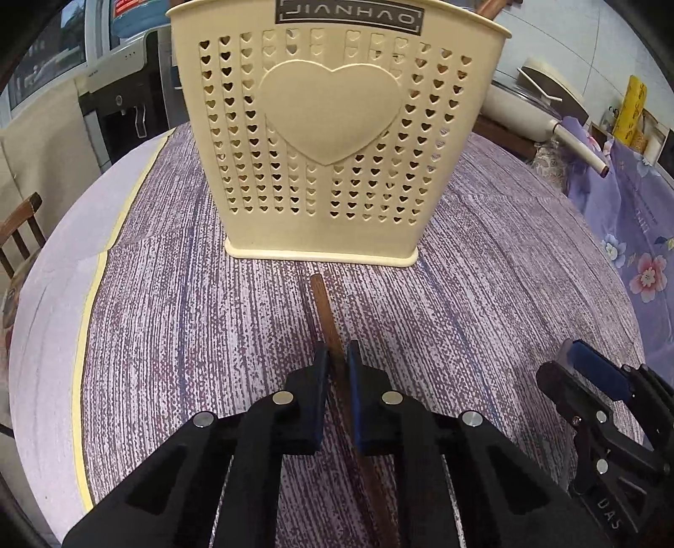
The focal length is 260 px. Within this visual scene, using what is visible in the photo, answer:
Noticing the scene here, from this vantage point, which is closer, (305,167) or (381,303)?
(305,167)

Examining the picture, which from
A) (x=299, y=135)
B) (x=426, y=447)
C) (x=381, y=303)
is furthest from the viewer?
(x=381, y=303)

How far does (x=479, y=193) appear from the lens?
240 millimetres

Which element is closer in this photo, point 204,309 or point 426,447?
point 426,447

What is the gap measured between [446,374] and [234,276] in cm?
13.8

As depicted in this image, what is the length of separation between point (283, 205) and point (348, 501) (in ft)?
0.50

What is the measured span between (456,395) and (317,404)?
0.272ft

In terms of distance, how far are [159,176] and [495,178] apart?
0.41 m

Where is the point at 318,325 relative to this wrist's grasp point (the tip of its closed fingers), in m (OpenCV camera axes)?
(-0.010, -0.012, 0.008)

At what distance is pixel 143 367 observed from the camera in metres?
0.11

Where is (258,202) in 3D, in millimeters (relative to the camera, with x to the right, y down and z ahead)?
(-43, -43, 131)

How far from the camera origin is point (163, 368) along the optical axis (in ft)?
0.37

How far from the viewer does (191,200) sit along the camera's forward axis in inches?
7.63

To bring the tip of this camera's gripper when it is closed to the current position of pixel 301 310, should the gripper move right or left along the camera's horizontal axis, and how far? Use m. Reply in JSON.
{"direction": "left", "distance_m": 0.020}

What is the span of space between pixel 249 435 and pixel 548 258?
27.8 centimetres

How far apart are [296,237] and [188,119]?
68.7cm

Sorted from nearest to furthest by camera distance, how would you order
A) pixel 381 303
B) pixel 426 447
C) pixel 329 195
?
pixel 426 447
pixel 329 195
pixel 381 303

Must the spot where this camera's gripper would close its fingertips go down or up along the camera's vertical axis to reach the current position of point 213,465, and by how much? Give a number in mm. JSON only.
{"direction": "down", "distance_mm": 18}

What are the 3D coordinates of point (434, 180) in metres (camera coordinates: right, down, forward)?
(0.048, -0.051, 0.115)

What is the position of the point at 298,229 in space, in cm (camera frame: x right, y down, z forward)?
(-2.3, -3.1, 14.7)

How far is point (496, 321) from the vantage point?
0.15 m

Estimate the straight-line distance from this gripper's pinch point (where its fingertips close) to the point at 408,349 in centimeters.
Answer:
3.9

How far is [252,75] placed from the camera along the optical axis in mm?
72

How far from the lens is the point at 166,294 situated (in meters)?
0.14

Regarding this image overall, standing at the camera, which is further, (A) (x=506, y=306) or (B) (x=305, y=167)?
(A) (x=506, y=306)

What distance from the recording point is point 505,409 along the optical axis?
0.370 feet

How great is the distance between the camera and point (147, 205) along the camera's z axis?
0.633 feet
